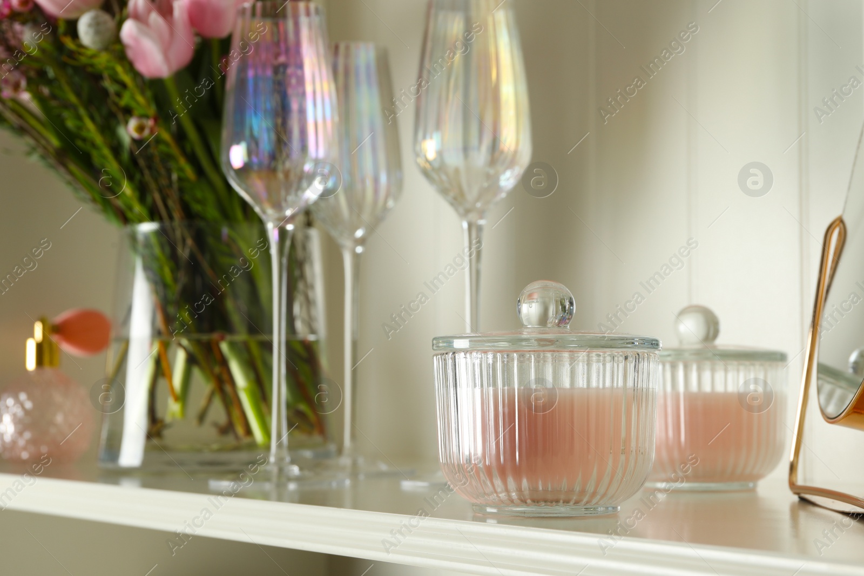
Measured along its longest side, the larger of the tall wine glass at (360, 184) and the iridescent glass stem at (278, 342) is the tall wine glass.
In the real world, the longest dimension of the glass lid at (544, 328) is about 0.09 m.
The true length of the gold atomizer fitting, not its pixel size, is 0.03 m.
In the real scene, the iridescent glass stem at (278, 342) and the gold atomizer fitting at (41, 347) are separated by 0.20 m, point to point.
